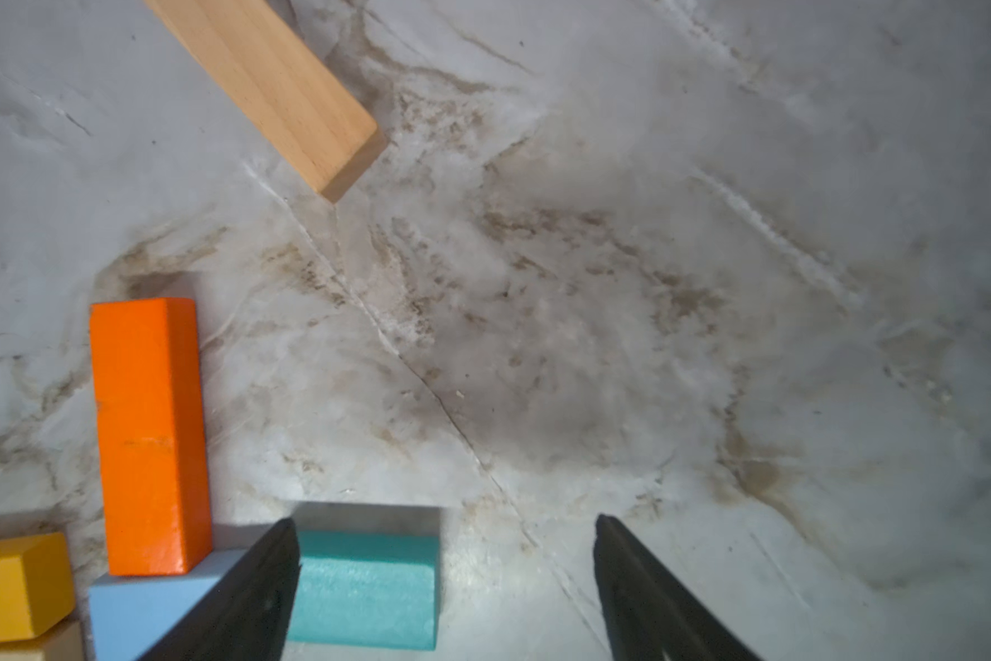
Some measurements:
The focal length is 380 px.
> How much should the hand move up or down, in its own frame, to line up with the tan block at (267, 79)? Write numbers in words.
Up ten centimetres
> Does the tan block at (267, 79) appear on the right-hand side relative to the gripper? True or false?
False
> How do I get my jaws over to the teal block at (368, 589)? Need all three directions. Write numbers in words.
Left three centimetres; down four centimetres; forward one centimetre
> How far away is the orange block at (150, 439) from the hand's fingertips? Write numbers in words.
Eleven centimetres
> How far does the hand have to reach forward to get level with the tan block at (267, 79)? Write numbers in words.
Eight centimetres
